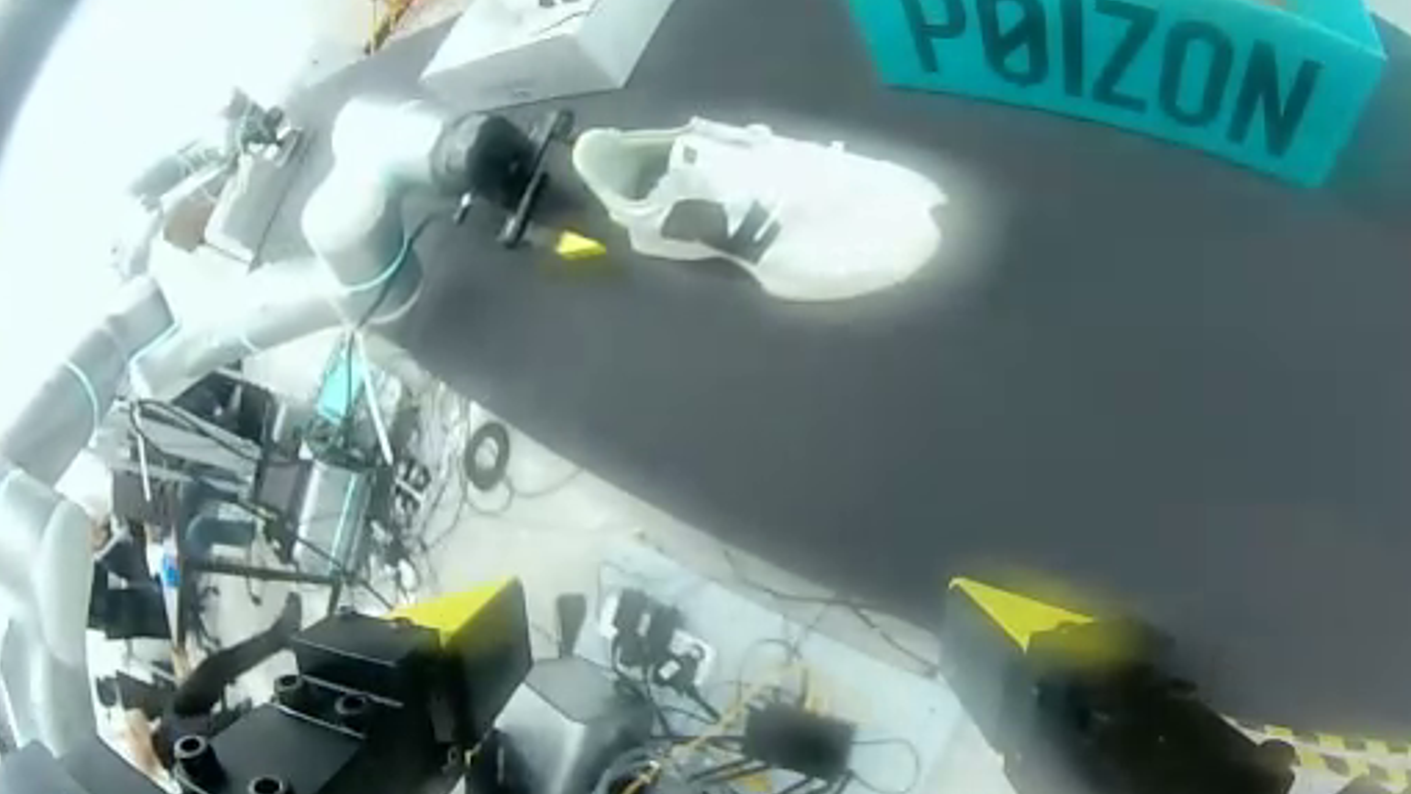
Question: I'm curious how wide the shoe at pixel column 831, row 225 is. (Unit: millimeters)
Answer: ~99 millimeters.

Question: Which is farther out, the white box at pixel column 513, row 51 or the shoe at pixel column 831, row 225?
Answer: The white box.

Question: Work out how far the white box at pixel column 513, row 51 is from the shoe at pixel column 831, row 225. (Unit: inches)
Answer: ~19.6 inches.

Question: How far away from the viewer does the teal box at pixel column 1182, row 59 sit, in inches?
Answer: ~10.2 inches.

